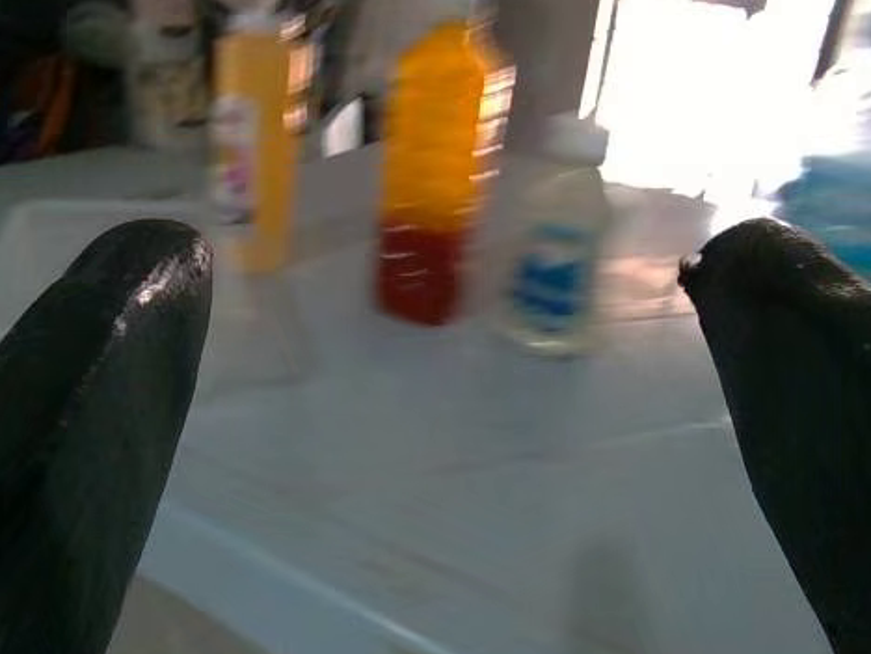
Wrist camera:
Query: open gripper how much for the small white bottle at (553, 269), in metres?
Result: 0.044 metres
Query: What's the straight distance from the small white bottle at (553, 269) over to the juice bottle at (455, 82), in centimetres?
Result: 11.6 centimetres
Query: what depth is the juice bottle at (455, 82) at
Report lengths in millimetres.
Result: 407 millimetres
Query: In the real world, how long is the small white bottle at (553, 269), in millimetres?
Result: 129 millimetres
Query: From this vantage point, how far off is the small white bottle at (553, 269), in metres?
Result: 0.413 metres
